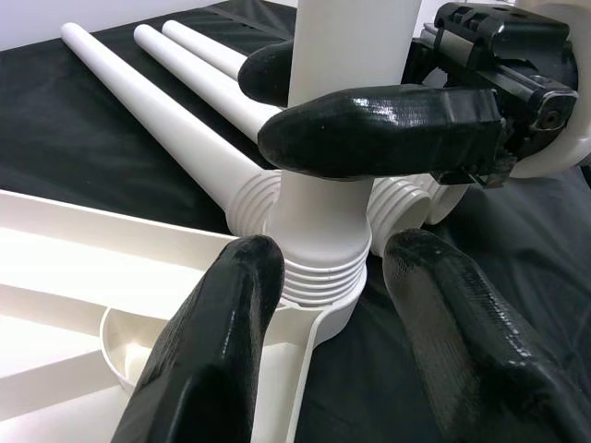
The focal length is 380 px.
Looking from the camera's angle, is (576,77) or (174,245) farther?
(174,245)

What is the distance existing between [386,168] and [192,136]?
217 mm

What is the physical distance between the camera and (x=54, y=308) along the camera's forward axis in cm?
19.7

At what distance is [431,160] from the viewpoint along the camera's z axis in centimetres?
11.0

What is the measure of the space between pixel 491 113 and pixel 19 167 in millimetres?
353

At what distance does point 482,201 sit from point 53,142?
15.65 inches

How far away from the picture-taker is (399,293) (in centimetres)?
9.2

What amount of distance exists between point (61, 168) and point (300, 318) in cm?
25.4

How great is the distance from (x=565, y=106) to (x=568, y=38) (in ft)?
0.103

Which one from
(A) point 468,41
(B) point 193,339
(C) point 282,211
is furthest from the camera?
(C) point 282,211

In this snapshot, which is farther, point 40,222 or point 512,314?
point 40,222

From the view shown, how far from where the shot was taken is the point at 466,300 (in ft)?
0.212

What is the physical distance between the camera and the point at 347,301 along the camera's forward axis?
0.645 feet

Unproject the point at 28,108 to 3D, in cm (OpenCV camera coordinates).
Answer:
(-27.7, -11.7, 38.2)

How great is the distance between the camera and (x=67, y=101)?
0.401 m

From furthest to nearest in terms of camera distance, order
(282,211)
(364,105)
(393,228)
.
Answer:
(393,228) > (282,211) > (364,105)

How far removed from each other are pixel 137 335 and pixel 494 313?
17.6 cm

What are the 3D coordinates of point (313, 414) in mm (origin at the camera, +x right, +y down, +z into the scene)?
(7, 96, 188)

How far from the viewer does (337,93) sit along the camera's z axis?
0.343ft

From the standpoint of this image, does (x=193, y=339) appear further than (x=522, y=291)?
No

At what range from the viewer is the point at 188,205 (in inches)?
11.50

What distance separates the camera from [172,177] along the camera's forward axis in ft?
1.040

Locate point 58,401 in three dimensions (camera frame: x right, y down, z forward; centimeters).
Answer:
(-11.2, 8.3, 17.5)
